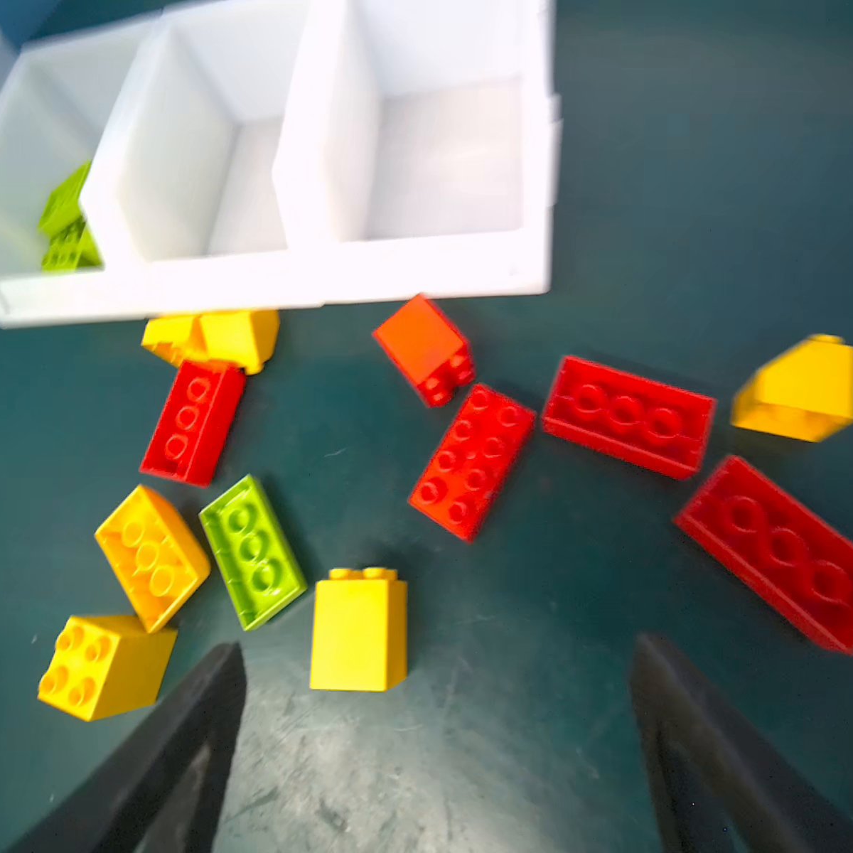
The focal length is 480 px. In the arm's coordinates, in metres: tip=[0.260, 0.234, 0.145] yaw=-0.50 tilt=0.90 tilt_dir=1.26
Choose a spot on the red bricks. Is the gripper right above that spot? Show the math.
Red bricks: pixel (472, 460)
Going straight down, the gripper lands at: (484, 639)
Offset right in the picture ≈ 0.001 m
Offset up in the picture ≈ 0.071 m
Picture right, in the arm's axes = (cos(yaw), sin(yaw)) = (cos(-0.50), sin(-0.50)) = (0.878, -0.479)
Picture up, in the arm's axes = (-sin(yaw), cos(yaw)) = (0.479, 0.878)
Move = offset right × picture right + offset up × picture up = 0.001 × (0.878, -0.479) + 0.071 × (0.479, 0.878) = (0.035, 0.062) m
Target = tip + move = (0.260, 0.234) + (0.035, 0.062) = (0.295, 0.296) m
Length of the move = √(0.035² + 0.062²) = 0.071 m
Lined up (within 0.02 m)? 0.071 ≥ 0.02, so no
